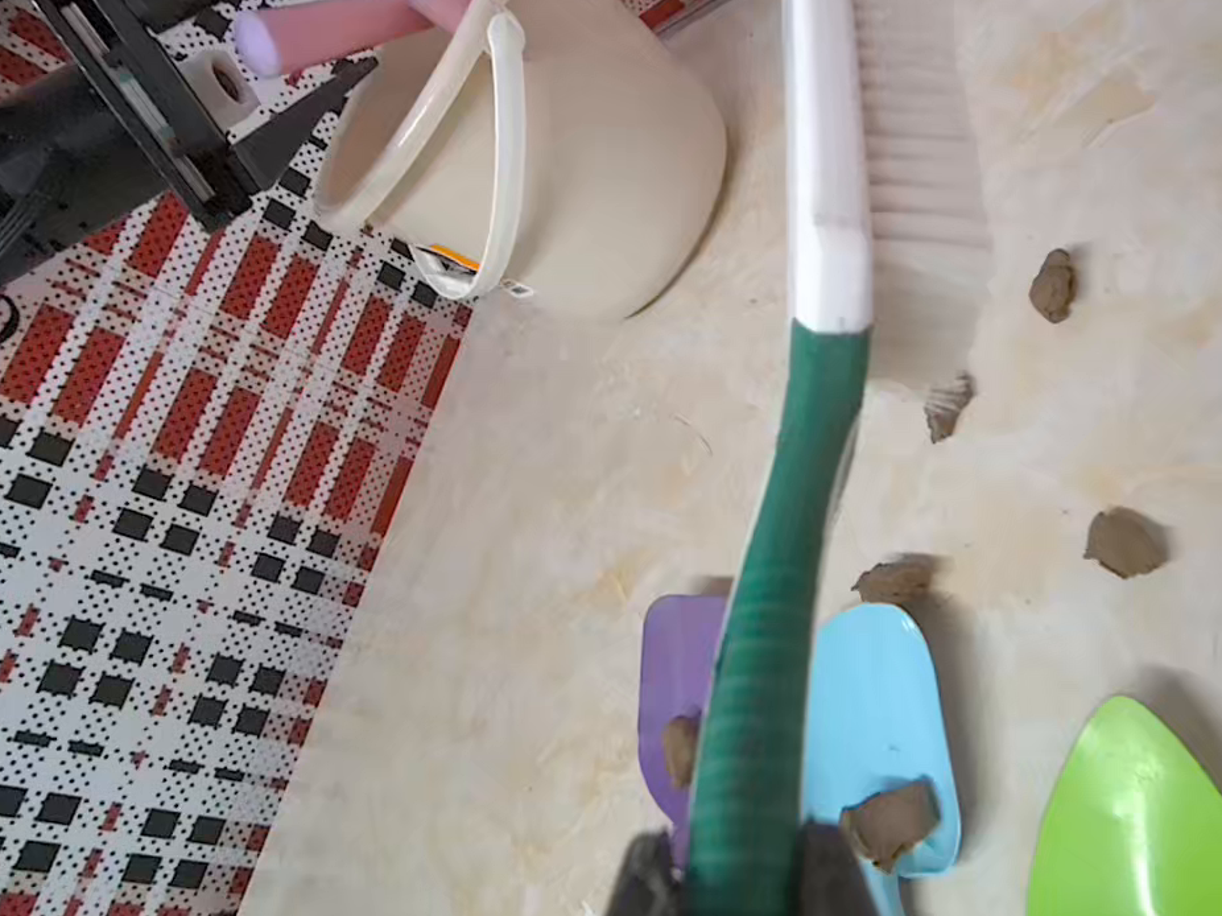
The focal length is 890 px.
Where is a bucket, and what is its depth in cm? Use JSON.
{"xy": [524, 151], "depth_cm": 43.7}
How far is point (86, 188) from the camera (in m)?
0.361
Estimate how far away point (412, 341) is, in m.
0.823
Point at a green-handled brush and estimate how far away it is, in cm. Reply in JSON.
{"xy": [875, 133], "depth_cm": 13.4}
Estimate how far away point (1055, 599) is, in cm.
29.3
